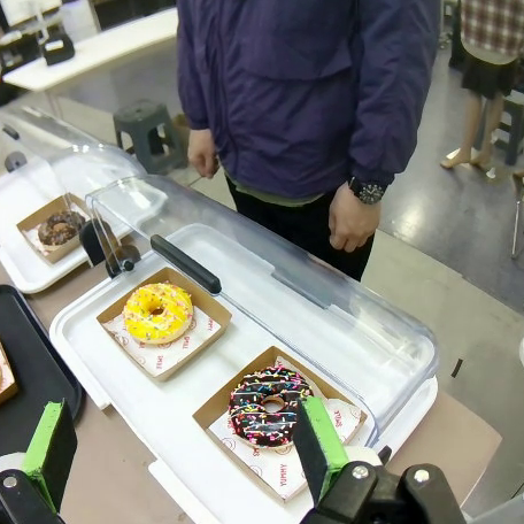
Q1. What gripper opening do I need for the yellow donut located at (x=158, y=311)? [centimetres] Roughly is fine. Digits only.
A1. 9

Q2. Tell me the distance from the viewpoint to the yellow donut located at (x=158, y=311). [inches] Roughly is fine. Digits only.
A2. 22

